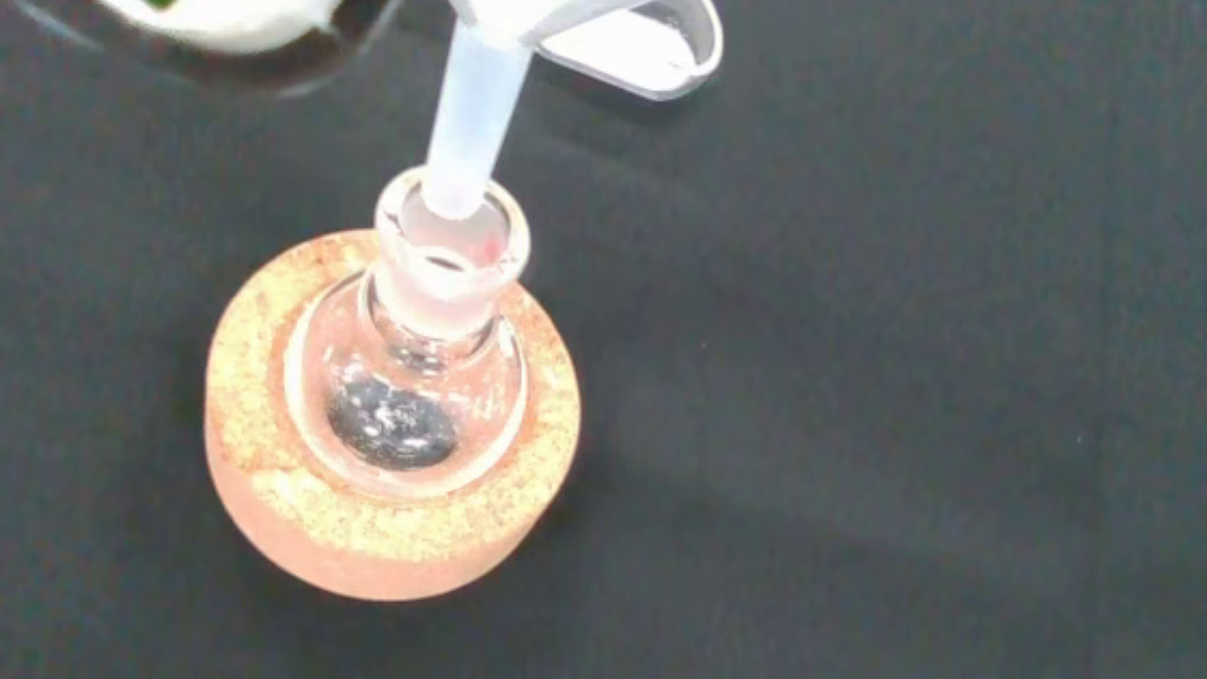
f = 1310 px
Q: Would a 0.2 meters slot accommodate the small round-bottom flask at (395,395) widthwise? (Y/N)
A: Y.
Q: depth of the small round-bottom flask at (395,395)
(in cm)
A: Its depth is about 26.8 centimeters.
